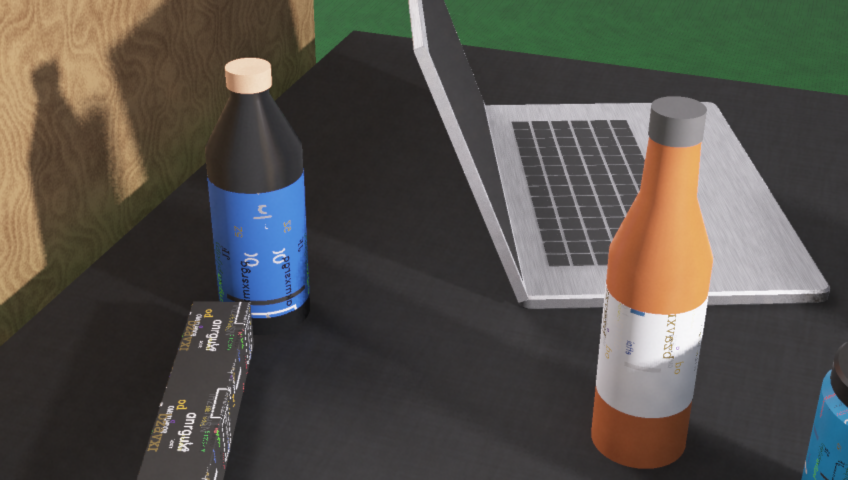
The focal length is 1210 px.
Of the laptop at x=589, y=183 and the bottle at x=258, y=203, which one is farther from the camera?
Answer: the laptop
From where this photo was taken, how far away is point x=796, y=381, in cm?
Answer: 83cm
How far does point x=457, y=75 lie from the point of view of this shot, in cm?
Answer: 97cm
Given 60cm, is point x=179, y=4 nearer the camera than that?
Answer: no
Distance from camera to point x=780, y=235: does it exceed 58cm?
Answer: yes
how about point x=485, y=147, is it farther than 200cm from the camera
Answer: no
